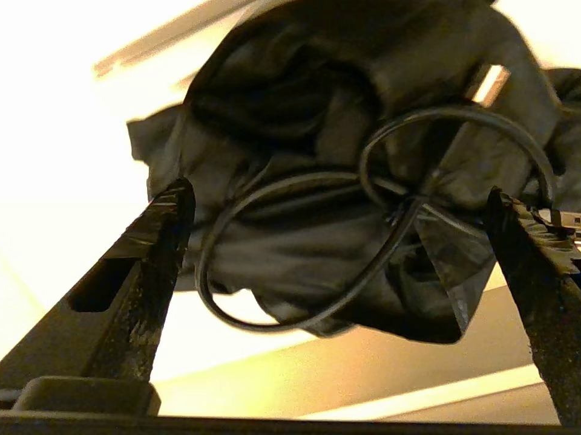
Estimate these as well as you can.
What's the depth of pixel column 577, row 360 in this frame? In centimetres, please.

7.7 centimetres

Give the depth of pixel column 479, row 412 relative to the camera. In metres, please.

0.195 metres

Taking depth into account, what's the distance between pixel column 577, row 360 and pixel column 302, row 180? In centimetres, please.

10.2 centimetres

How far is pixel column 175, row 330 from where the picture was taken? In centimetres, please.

27.4 centimetres

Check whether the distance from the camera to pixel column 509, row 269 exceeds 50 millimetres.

Yes

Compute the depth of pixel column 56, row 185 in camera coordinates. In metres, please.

0.230 metres

